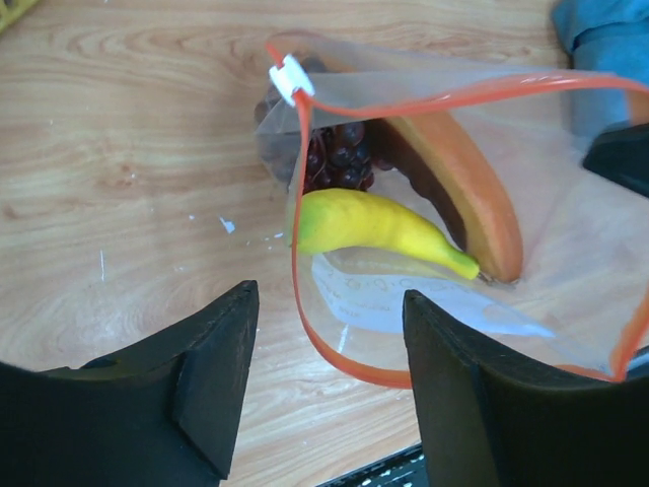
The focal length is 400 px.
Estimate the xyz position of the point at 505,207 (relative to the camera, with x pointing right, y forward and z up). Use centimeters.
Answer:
(11.3, 25.6, 2.6)

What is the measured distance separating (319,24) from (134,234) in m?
0.24

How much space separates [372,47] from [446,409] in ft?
1.17

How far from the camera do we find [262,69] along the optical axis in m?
0.33

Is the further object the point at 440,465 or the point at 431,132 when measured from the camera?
the point at 431,132

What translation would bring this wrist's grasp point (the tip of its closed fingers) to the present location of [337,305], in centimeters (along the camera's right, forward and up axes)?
(0.6, 19.2, -3.2)

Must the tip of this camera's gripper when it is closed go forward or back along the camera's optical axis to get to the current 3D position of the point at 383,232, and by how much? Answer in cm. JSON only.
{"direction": "forward", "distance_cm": 10.7}

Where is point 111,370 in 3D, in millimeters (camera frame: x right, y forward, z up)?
(-39, 69, -22)

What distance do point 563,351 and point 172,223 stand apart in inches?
16.58

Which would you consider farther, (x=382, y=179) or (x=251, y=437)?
(x=382, y=179)

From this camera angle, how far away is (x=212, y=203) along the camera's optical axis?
1.020 ft

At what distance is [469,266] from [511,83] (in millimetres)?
163

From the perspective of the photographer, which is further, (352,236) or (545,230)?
(545,230)

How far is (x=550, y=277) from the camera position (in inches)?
17.01

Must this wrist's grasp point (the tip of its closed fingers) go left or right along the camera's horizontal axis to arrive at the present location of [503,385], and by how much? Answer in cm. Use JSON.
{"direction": "right", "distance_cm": 3.0}

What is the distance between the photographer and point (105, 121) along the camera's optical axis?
28.8 cm

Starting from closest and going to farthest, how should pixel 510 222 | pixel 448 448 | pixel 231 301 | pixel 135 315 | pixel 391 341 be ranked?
pixel 448 448, pixel 231 301, pixel 510 222, pixel 135 315, pixel 391 341

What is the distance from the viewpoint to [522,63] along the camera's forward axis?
436mm

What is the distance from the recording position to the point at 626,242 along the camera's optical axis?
48.1 cm

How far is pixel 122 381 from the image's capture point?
58 mm

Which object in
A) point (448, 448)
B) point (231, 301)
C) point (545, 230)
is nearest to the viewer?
point (448, 448)

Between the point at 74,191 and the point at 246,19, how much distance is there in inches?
7.66

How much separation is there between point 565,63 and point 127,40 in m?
0.46

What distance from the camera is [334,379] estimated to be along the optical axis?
337 millimetres

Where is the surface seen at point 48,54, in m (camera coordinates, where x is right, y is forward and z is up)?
(-0.200, 0.277, 0.136)

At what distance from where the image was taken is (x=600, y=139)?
133mm

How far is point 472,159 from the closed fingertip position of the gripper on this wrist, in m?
0.15
